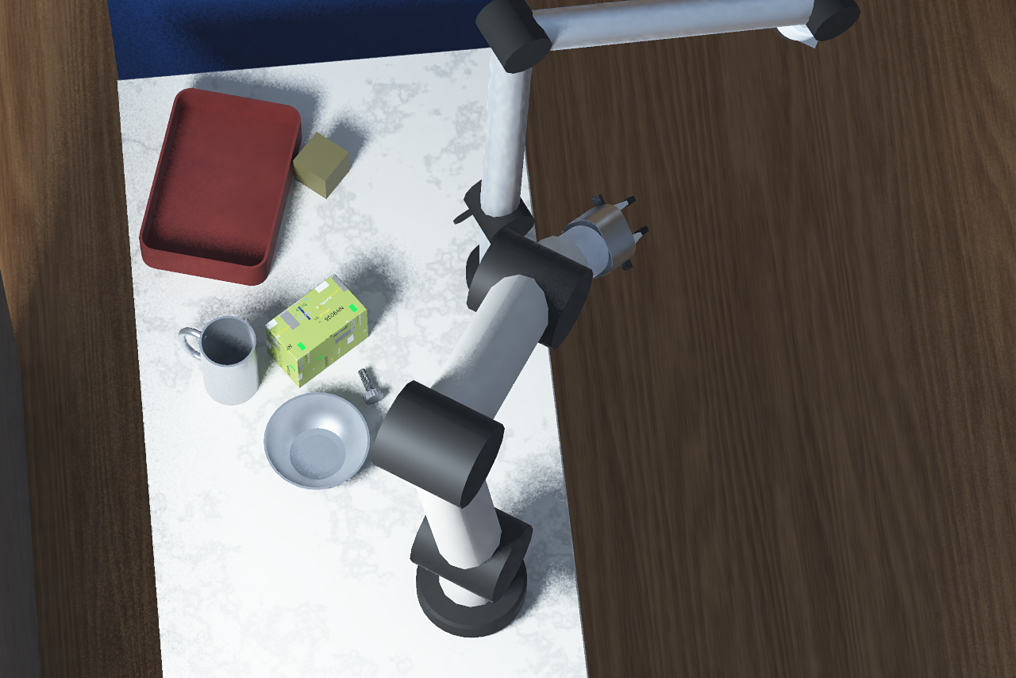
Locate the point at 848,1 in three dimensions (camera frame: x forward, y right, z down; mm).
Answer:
(5262, 394, -390)

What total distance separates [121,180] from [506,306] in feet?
5.53

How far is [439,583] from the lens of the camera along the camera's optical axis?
5511mm

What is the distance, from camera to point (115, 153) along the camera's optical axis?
22.141ft

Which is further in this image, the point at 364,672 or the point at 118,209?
the point at 118,209

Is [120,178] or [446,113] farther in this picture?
[120,178]

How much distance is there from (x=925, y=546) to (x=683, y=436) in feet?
1.26

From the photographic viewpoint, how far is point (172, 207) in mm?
5762

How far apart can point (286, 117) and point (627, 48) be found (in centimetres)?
114.2

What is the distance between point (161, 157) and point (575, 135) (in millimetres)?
1161

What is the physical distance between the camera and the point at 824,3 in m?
5.26

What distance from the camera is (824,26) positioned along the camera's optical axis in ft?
17.28

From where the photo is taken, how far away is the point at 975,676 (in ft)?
21.01

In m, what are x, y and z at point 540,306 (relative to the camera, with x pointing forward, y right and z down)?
(5.189, 0.037, -0.038)

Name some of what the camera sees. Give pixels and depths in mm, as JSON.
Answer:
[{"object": "tray", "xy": [221, 186], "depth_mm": 5775}, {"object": "mug", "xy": [226, 359], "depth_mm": 5671}]

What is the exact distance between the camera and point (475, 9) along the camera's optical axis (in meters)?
6.18

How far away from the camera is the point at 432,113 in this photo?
5.83 m
